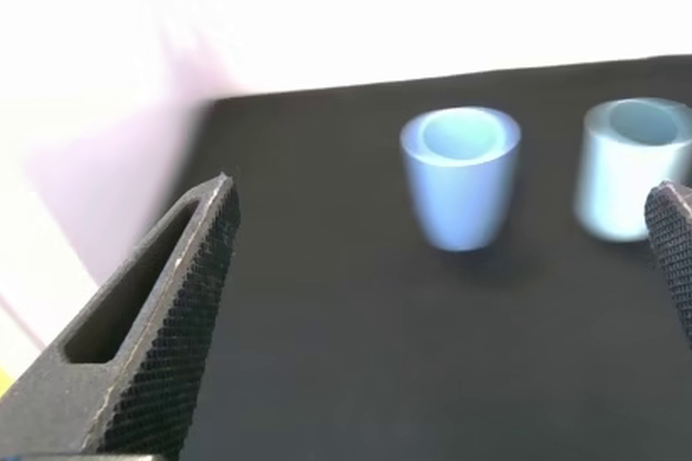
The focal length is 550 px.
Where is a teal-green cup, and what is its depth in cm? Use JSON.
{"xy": [638, 167], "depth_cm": 39.6}
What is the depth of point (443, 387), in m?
0.374
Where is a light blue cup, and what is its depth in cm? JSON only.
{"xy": [462, 175], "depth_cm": 40.0}
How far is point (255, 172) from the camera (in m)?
0.601
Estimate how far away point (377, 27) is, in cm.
67.9
